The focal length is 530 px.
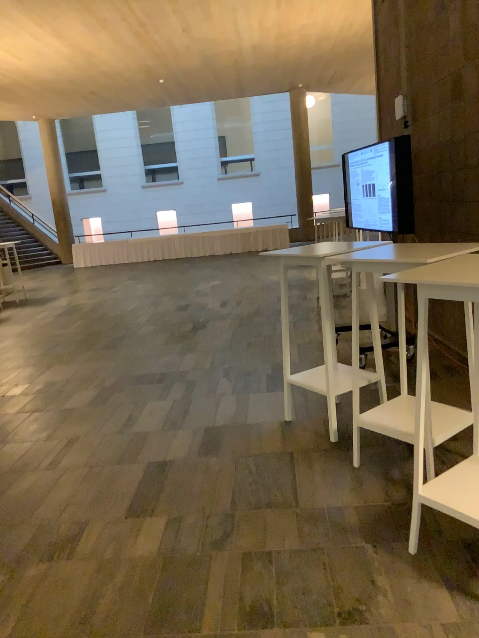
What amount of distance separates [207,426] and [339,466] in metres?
1.09

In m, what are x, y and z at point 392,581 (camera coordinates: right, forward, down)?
(0.60, 2.07, 1.05)

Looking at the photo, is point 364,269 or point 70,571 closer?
point 70,571

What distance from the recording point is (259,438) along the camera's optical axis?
344 centimetres

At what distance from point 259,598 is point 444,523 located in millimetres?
907

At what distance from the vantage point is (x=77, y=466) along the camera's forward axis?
3297mm

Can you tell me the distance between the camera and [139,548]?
243 centimetres

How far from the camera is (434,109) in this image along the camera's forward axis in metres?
4.34

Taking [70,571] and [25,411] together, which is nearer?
[70,571]

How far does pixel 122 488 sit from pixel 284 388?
1214mm

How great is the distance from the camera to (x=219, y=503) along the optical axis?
8.97ft

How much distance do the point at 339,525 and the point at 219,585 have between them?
2.07ft

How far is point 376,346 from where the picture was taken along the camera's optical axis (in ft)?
9.56

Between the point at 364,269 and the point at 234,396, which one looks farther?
the point at 234,396

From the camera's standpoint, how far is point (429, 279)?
2037 mm

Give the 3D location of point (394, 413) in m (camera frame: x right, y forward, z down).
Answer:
(0.85, 2.89, 0.55)

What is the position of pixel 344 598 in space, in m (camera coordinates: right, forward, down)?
(0.40, 2.01, 1.08)

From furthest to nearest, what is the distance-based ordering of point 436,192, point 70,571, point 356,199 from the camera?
1. point 356,199
2. point 436,192
3. point 70,571

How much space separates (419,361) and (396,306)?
71 cm

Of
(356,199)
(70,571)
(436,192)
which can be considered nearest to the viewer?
(70,571)

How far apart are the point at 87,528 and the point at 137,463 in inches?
25.9

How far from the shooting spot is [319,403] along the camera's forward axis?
380 cm

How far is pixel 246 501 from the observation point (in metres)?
2.73
